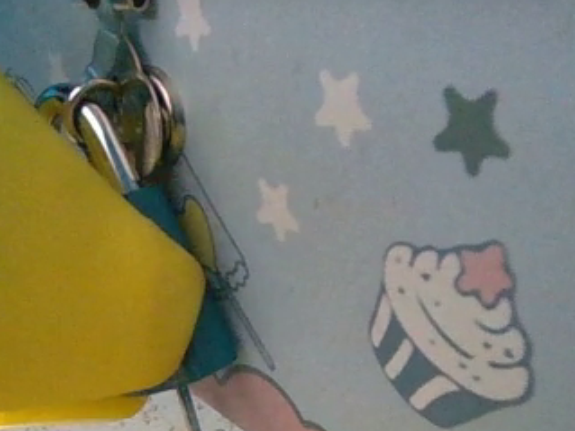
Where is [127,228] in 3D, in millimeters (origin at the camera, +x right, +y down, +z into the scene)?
(-17, 1, 76)

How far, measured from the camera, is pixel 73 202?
0.069m

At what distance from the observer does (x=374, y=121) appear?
67 mm

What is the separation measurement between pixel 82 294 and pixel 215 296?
2.7cm

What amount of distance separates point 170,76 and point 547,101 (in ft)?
0.166

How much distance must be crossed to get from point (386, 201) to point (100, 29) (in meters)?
0.050

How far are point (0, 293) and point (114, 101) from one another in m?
0.041

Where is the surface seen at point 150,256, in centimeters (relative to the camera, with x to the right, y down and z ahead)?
(-1.6, 0.5, 7.9)

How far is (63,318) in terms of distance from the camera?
0.068 m

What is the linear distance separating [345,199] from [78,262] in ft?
0.091

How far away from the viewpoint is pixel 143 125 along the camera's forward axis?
0.092m

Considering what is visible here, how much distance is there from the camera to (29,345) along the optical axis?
2.55 inches

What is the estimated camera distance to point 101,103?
95 mm

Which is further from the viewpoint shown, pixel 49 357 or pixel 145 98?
pixel 145 98

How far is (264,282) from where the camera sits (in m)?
0.087

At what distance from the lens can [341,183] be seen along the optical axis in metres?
0.072

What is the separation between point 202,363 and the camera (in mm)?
89

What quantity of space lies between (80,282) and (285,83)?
2.9 centimetres

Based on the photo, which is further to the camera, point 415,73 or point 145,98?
point 145,98

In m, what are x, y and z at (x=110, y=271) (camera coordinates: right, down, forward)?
(-0.019, 0.006, 0.074)
